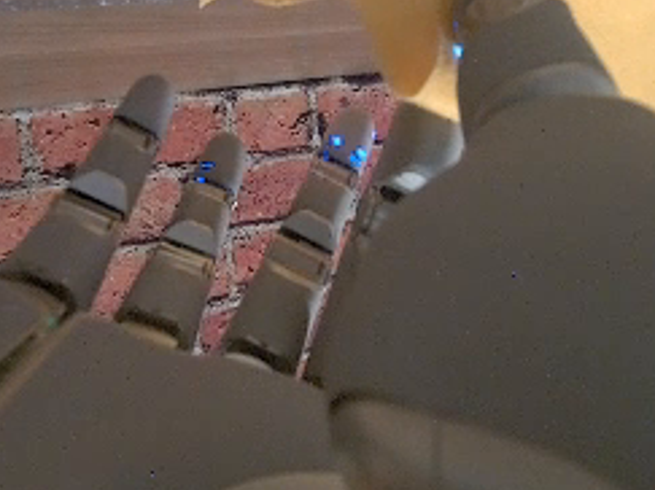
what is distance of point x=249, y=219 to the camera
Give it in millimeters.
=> 644 millimeters.
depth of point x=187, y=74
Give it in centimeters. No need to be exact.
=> 53 centimeters.
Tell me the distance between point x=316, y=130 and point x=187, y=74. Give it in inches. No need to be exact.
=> 7 inches.
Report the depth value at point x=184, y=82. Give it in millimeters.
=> 562 millimeters.
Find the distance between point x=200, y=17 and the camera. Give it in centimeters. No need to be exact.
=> 39 centimeters.
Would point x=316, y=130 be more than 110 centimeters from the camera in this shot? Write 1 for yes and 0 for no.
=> 0
